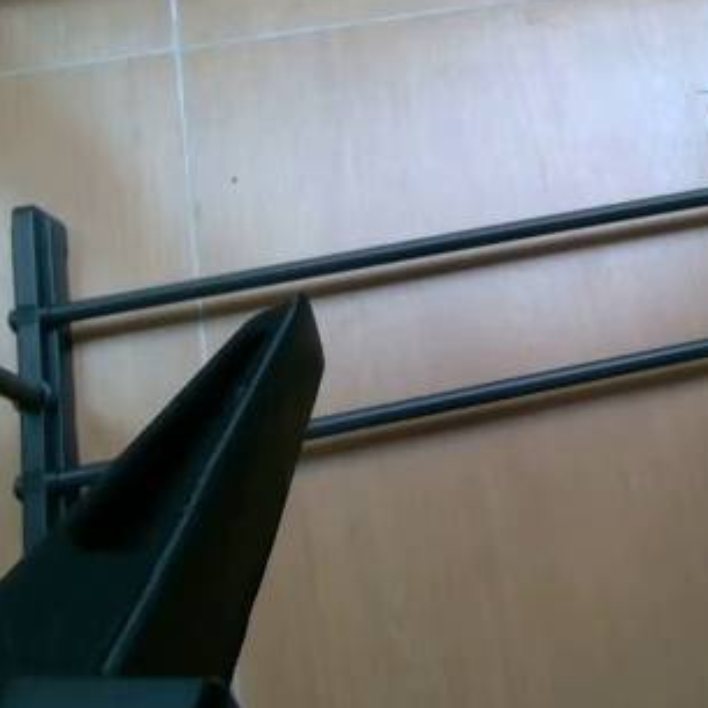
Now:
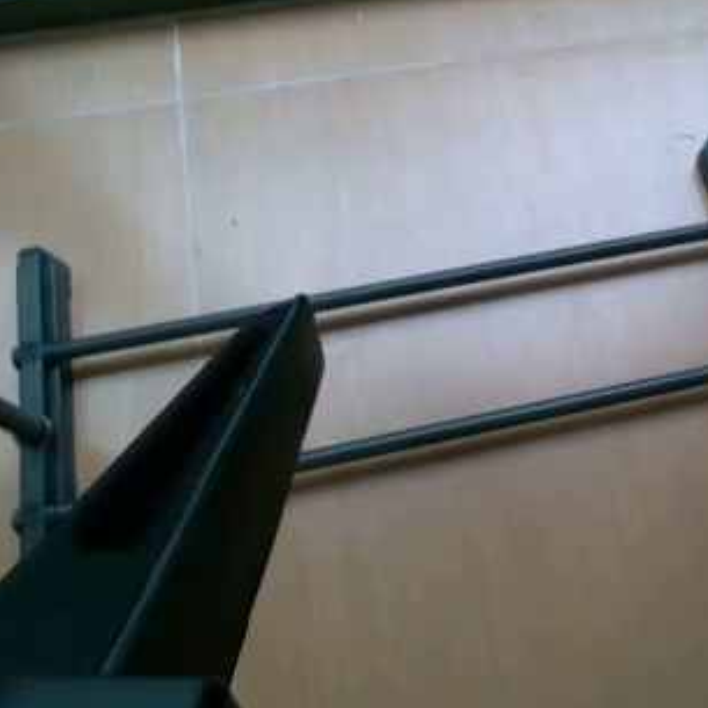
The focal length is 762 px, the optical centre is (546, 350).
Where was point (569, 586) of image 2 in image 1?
[579, 558]
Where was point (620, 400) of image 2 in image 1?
[633, 369]
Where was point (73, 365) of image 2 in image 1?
[71, 328]
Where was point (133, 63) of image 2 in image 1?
[126, 10]
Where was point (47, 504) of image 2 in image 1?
[48, 471]
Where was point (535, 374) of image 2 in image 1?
[545, 342]
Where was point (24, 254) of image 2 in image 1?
[18, 212]
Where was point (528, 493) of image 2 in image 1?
[537, 464]
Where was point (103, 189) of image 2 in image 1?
[98, 144]
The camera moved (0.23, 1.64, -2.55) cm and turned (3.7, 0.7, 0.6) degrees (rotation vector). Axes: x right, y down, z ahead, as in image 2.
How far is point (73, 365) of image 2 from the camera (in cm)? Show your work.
Same point in image 1: (71, 328)
Lens distortion: small
Without the rotation = (71, 328) rotated by (-3.7, -0.7, -0.6) degrees = (58, 382)
Shift in y = 382 - 365 = 17 px
Pixels from centre = 382 - 350 = 32 px
Depth = (focal length * move down - pixels from centre * move ahead) / shift = (762 * 1.64 - 32 * (-2.55)) / 17 = (1249.68 - (-81.6)) / 17 = 1331.28 / 17 = 78.3 cm
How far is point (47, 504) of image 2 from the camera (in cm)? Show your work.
Same point in image 1: (48, 471)
Lens distortion: small
Without the rotation = (48, 471) rotated by (-3.7, -0.7, -0.6) degrees = (30, 529)
Shift in y = 529 - 504 = 25 px
Pixels from centre = 529 - 350 = 179 px
Depth = (focal length * move down - pixels from centre * move ahead) / shift = (762 * 1.64 - 179 * (-2.55)) / 25 = (1249.68 - (-456.45)) / 25 = 1706.13 / 25 = 68.2 cm
